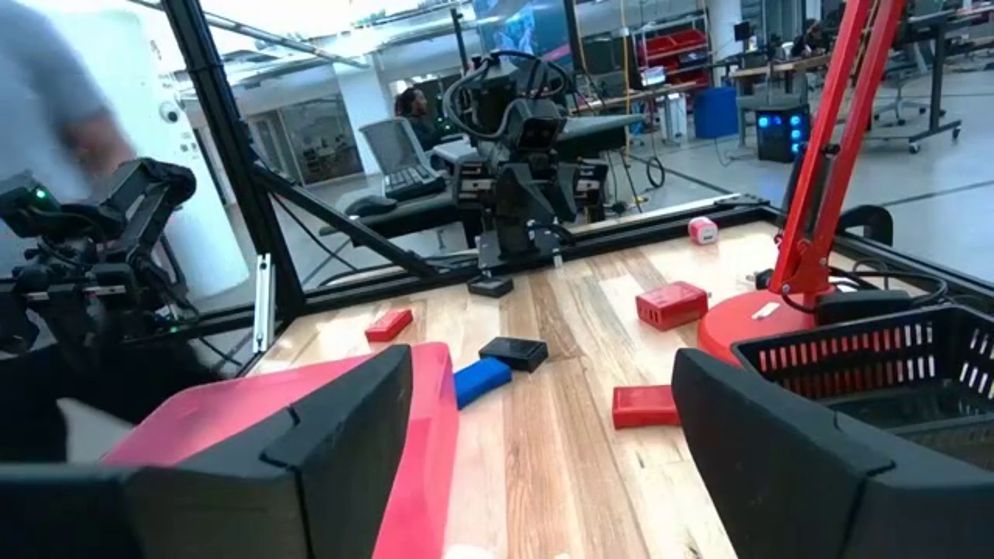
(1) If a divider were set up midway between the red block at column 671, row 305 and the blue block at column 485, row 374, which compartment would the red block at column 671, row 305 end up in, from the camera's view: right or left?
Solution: right
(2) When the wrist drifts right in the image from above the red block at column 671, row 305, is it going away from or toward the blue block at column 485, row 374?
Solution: away from
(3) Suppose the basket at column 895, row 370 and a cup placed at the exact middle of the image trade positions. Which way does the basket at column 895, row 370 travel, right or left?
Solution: left
